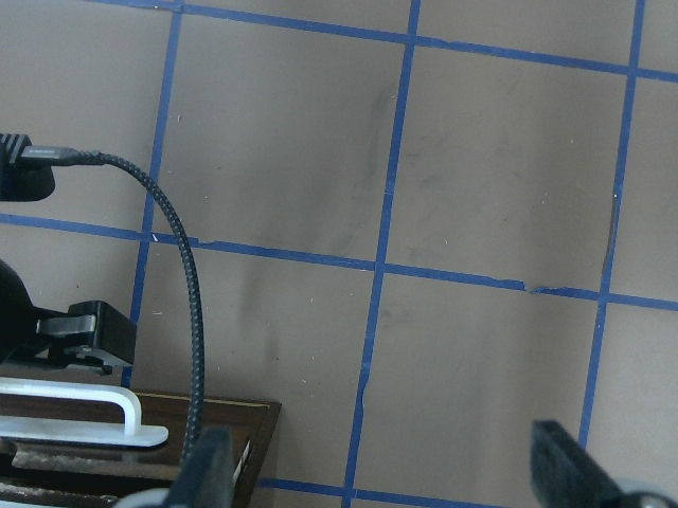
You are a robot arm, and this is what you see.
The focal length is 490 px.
* **nearer item, the point at (102, 363) vs the point at (43, 316):** point at (43, 316)
* **depth of the point at (450, 267) (inches):** 20
* **the point at (156, 155) camera distance (inches):** 20
* **the point at (646, 35) distance from viewpoint (inches):** 20
* **the point at (212, 64) ↔ the point at (43, 316) distance (inches):** 12
* **camera depth of the point at (212, 64) (inches):** 20
* **the point at (617, 233) depth (from camera) (inches):** 20
* **measured distance the point at (617, 233) to the point at (646, 35) (inches):** 8
